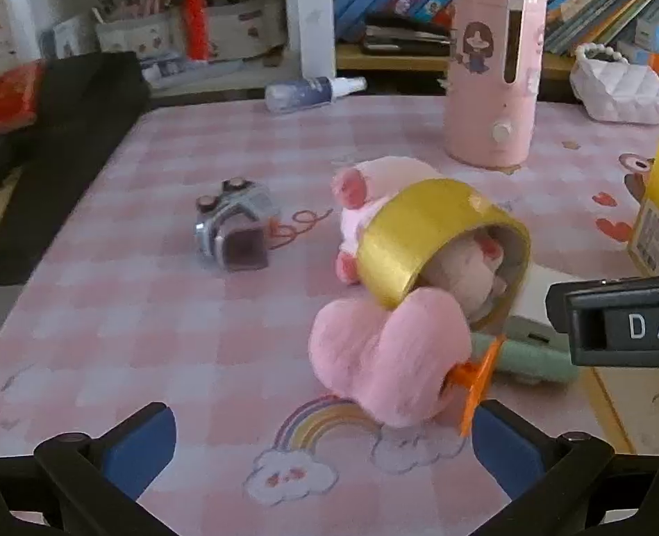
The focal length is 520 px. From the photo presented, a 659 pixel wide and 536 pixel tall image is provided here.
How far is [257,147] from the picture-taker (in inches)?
19.26

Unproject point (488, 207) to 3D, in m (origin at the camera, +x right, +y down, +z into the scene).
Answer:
(0.081, -0.031, 0.254)

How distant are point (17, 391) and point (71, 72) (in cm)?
43.7

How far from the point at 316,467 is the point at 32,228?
1.008 feet

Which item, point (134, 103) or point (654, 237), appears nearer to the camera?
point (654, 237)

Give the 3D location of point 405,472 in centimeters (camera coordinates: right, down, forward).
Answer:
(3.5, 9.3, 22.3)

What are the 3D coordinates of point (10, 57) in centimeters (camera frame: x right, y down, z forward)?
(-46.9, -31.4, 61.5)

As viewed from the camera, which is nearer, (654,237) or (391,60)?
(654,237)

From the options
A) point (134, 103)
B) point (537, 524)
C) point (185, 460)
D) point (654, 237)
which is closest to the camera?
point (537, 524)

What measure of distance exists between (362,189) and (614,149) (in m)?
0.37

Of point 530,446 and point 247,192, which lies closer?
point 530,446

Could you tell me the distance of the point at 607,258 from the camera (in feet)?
1.12

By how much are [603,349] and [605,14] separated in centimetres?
69.2

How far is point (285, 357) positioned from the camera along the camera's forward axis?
0.28 m

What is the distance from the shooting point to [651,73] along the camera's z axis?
0.55 metres

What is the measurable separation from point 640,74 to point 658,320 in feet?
1.99

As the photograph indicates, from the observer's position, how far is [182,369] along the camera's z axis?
274 millimetres

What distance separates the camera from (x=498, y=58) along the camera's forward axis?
0.38 m

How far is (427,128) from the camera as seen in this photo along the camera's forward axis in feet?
1.70

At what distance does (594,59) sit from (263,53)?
460 mm

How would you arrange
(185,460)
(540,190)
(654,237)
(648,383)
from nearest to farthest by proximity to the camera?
(185,460)
(648,383)
(654,237)
(540,190)

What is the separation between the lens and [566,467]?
8.1cm

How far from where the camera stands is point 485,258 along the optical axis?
0.857 feet
